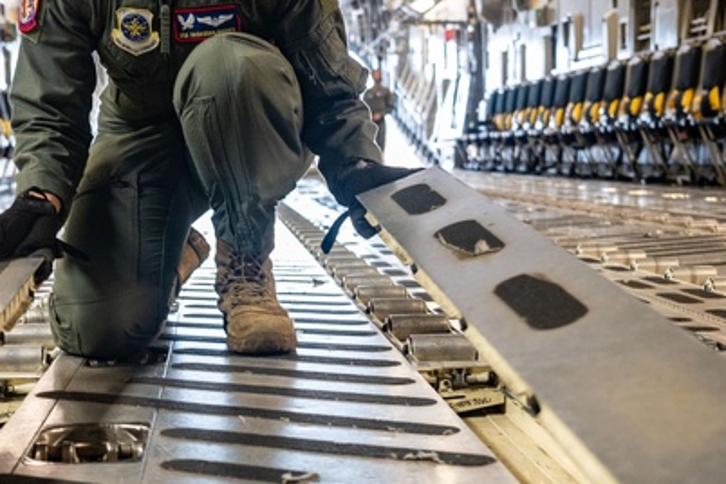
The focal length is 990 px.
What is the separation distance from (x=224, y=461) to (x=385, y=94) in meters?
1.57

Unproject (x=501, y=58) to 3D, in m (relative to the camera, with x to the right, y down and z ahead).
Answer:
(2.50, -3.45, 19.20)

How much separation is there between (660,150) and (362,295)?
10373mm

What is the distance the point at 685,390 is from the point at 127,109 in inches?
73.5

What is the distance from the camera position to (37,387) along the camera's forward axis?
2260mm

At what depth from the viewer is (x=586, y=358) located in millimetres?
1339

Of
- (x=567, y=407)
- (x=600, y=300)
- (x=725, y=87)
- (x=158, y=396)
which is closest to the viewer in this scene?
(x=567, y=407)

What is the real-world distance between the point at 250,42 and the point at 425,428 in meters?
1.03

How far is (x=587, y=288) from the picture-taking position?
1.51 m

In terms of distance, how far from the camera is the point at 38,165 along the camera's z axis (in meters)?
2.30

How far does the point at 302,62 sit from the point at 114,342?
0.91 meters

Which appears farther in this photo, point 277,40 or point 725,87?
point 725,87

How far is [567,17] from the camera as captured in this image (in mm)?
16279

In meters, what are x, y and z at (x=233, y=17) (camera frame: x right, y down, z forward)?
(-0.34, -0.59, 2.55)

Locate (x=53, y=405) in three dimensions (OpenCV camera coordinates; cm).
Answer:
(-67, 35, 207)

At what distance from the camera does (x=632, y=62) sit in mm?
13558

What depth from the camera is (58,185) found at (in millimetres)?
2313

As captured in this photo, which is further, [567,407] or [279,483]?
[279,483]

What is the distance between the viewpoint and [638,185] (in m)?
13.2

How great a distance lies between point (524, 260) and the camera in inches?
64.6

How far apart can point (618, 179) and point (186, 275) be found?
1237cm

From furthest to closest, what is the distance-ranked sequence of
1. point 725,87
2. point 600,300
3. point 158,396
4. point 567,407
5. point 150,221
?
point 725,87, point 150,221, point 158,396, point 600,300, point 567,407

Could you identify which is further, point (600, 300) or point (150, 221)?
point (150, 221)
